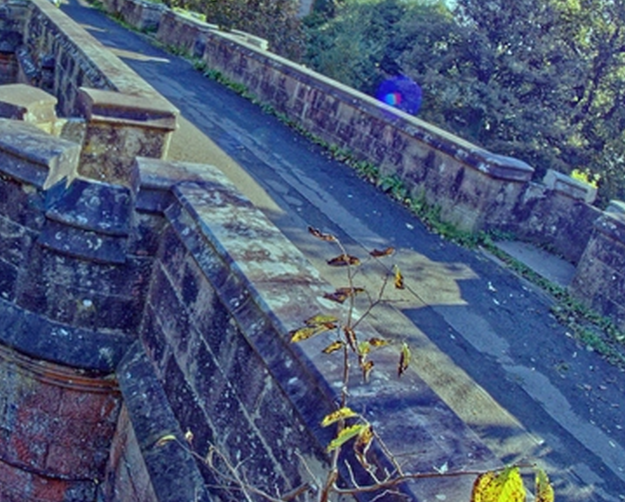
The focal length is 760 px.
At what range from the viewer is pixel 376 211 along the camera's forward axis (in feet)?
28.1

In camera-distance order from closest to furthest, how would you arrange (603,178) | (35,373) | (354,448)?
(354,448)
(35,373)
(603,178)

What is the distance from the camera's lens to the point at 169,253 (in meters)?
4.52

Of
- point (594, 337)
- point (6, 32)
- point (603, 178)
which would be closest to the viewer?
point (594, 337)

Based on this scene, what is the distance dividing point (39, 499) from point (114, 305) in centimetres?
163

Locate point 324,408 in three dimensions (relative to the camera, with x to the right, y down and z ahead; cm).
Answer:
(4, 60, 306)

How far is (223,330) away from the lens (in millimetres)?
3850

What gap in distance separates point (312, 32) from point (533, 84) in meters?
16.0

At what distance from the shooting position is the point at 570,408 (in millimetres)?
5810

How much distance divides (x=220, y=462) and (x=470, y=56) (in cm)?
2148

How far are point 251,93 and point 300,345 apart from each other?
10.5 metres

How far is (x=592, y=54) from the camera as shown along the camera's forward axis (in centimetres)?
2290

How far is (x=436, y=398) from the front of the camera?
336 centimetres

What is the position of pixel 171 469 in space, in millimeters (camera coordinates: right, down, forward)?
(-743, 1118, 4131)

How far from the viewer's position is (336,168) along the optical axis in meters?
9.87

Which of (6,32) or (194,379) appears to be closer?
(194,379)

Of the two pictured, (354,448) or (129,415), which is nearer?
(354,448)

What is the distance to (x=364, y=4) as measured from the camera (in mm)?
36620

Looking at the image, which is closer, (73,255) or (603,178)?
(73,255)

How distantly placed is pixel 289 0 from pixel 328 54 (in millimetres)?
4296

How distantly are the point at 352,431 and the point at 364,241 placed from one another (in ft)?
16.7

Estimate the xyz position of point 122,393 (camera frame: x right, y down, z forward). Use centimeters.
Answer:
(-113, 82, 463)

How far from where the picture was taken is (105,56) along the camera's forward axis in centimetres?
846
